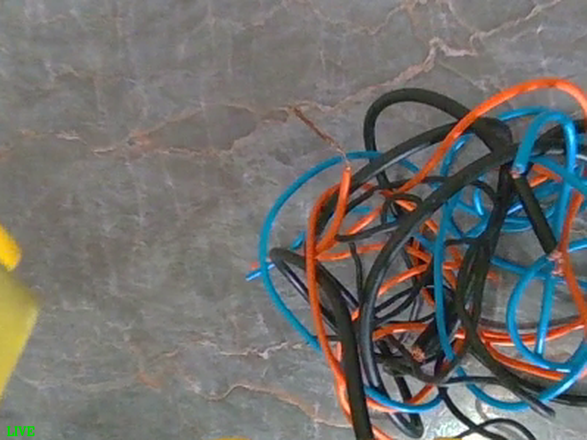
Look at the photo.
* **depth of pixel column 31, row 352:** 11.5 inches
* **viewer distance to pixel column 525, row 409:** 6.4 inches
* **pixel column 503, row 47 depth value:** 6.2 inches
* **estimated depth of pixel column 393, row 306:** 6.7 inches
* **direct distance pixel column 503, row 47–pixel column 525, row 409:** 4.1 inches
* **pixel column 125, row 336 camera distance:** 10.0 inches
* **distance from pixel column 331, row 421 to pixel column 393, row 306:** 2.3 inches
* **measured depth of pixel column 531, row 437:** 6.4 inches
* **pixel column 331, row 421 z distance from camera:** 7.9 inches
